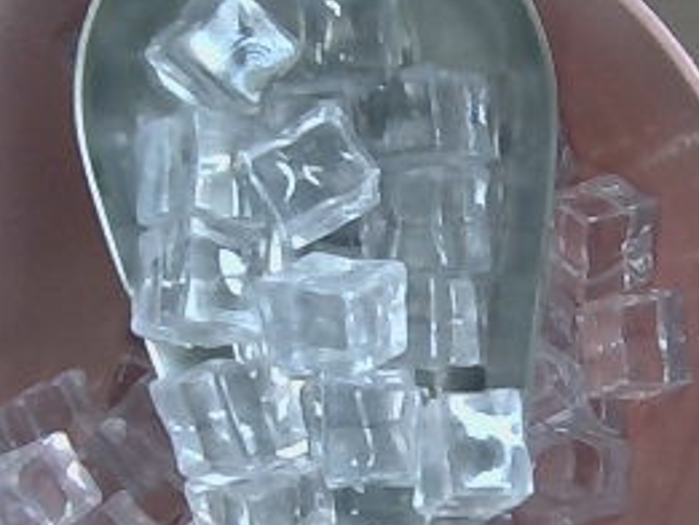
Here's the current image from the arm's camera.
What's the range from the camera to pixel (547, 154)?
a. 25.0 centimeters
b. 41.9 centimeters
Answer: a.
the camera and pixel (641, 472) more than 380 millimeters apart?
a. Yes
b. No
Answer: b.
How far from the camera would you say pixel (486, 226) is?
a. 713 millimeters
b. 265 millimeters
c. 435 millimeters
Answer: b.
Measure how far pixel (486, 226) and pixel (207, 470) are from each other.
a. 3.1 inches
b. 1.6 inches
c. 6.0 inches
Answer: a.
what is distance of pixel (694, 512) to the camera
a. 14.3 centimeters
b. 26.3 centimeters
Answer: b.
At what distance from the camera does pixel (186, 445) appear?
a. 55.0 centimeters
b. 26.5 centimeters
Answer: b.
